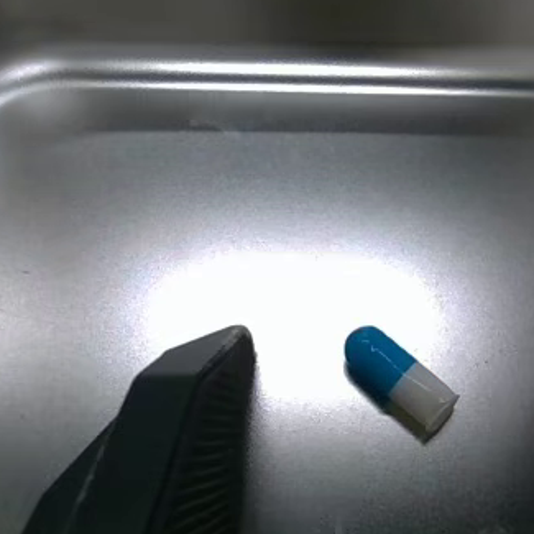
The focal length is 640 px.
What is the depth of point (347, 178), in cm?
12.1
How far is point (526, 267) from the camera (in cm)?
11.4
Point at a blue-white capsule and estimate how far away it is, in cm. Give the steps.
Position in the image: (400, 377)
Endpoints: (346, 338), (444, 419)
Size in the image = √((444 − 346)² + (419 − 338)²) = 127 px
True size ≈ 2.0 cm
Distance from the camera = focal length × true size / size in the image = 640 × 2.0 / 127 = 10.1 cm
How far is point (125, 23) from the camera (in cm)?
12.2
